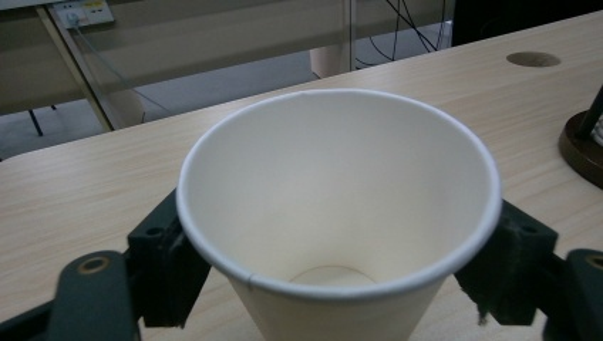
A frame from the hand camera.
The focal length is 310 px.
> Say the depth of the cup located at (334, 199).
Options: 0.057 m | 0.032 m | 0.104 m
0.104 m
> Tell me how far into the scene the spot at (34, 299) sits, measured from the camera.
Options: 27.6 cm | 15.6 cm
15.6 cm
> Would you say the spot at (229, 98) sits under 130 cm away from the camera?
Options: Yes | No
No
